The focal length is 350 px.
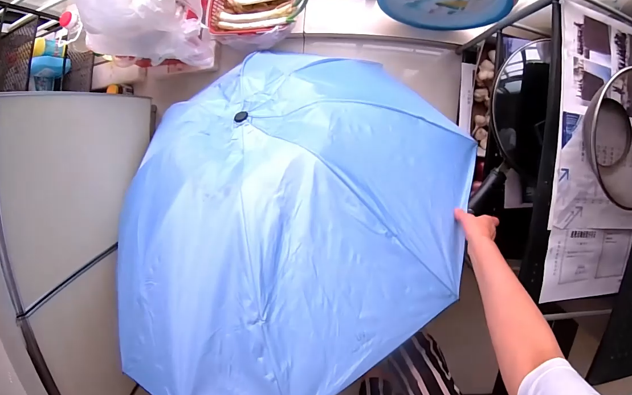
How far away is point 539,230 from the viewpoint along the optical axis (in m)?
0.506

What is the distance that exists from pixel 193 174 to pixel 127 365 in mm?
372

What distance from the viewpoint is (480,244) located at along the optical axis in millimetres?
511

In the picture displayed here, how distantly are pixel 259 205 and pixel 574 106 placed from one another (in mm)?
541

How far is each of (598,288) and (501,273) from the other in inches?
12.99

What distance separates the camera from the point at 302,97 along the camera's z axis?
620mm

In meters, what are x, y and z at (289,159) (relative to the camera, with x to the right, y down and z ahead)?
(-0.041, -0.058, 0.539)

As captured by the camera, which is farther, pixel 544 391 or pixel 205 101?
pixel 205 101

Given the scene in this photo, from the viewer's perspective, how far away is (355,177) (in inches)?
21.98

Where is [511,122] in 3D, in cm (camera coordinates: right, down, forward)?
(41.8, -17.6, 67.4)

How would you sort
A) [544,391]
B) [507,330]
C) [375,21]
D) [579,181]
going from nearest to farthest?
1. [544,391]
2. [507,330]
3. [579,181]
4. [375,21]

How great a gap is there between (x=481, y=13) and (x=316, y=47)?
1023mm

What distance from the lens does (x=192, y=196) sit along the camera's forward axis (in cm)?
54.2

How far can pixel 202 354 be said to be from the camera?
468 mm

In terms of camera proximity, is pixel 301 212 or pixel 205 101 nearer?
pixel 301 212

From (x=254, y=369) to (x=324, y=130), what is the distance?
0.387 m

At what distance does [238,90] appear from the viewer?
0.662 m

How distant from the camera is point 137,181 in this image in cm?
63.3

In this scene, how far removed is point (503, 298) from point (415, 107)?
0.441m

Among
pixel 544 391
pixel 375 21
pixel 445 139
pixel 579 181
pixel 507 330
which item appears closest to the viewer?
pixel 544 391

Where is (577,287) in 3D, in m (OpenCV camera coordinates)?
(0.503, 0.169, 0.529)

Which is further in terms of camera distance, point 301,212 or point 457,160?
point 457,160

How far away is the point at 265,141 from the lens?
22.36 inches
